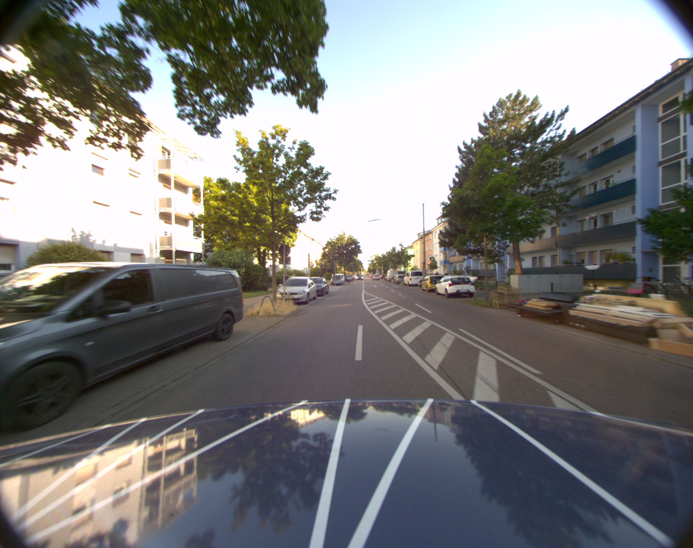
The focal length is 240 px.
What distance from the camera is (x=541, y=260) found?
25747mm

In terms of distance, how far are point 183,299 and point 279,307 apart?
615 centimetres

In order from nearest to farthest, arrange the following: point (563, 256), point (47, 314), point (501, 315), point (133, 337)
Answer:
point (47, 314) < point (133, 337) < point (501, 315) < point (563, 256)

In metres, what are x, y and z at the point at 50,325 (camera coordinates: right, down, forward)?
(-3.42, 0.59, 2.84)

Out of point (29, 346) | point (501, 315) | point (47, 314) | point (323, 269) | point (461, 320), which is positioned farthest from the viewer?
point (323, 269)

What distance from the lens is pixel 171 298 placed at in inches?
177

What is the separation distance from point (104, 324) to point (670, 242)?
17.5 metres

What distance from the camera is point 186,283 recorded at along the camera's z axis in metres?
4.95

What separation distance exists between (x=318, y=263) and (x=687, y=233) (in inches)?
2590

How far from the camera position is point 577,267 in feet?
65.4

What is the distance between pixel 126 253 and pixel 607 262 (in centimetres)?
3399

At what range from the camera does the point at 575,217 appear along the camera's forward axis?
2131 centimetres

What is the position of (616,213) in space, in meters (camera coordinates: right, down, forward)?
(19.86, -4.42, 17.83)

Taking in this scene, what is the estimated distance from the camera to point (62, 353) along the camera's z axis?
287cm

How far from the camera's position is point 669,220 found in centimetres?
962

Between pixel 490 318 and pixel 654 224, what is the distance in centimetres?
789

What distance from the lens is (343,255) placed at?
1755 inches

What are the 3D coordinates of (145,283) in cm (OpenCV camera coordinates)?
(-334, 16, 408)

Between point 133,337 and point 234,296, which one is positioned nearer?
point 133,337

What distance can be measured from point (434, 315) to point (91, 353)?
30.8ft

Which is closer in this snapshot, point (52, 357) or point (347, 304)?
point (52, 357)

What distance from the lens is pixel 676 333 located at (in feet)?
16.1

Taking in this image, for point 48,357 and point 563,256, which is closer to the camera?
point 48,357
